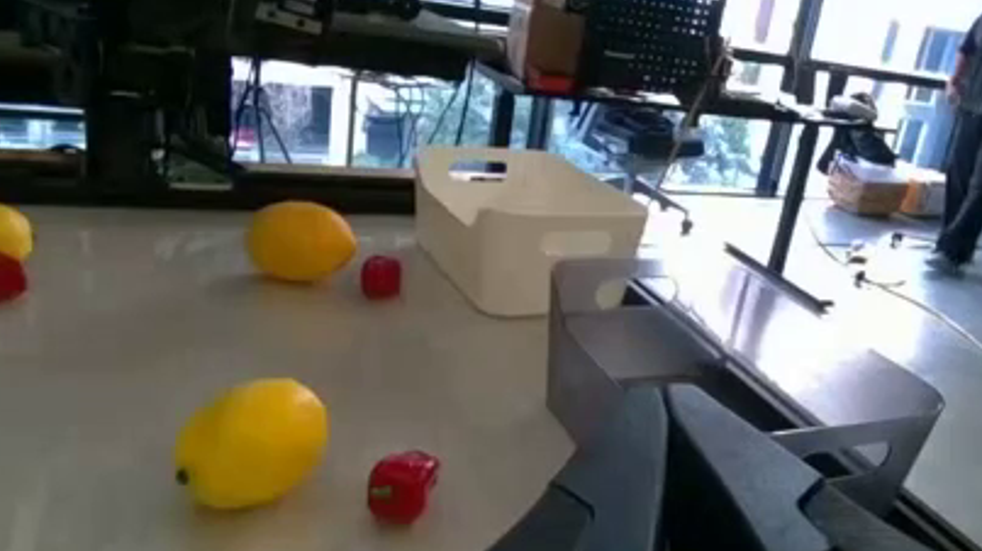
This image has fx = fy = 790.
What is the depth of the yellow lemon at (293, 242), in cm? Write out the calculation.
Actual size ~ 7.3 cm
Opposite edges: (247, 242), (354, 242)
Apparent size = 354 - 247 = 107 px
Distance = focal length * actual size / apparent size = 790 * 7.3 / 107 = 53.9 cm
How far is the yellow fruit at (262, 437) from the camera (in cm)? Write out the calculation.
Actual size ~ 6.3 cm
Opposite edges: (189, 487), (320, 399)
Apparent size = sqrt((320 - 189)**2 + (487 - 399)**2) = 158 px
Distance = focal length * actual size / apparent size = 790 * 6.3 / 158 = 31.5 cm
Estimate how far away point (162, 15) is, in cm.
48.0
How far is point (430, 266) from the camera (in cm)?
64.3
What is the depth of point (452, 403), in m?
0.452
